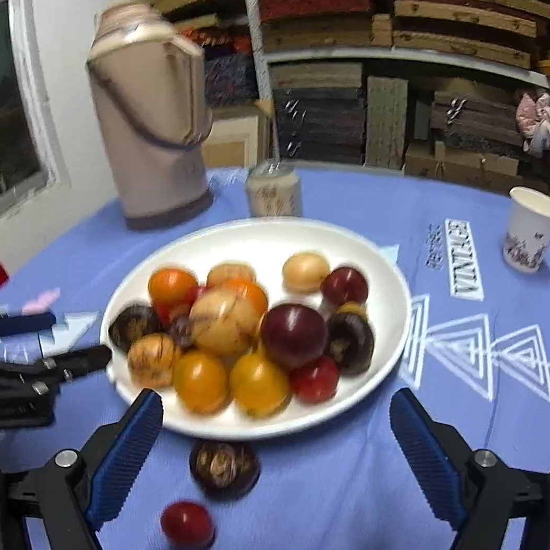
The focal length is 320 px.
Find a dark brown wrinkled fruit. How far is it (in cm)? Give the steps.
Pixel: (351, 335)
Opposite edges: (346, 375), (353, 313)
Span in pixels = sqrt((353 - 346)^2 + (375 - 313)^2) = 62 px
Real span ≈ 4.1 cm
Depth = focal length * real span / span in pixels = 320 * 4.1 / 62 = 21.2 cm
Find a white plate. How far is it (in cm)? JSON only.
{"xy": [264, 243], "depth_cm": 34.8}
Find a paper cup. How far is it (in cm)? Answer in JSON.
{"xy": [536, 215], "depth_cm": 24.3}
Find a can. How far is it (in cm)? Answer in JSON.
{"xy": [273, 185], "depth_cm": 33.2}
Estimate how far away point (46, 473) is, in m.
0.059
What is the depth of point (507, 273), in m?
0.293
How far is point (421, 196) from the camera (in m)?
0.453
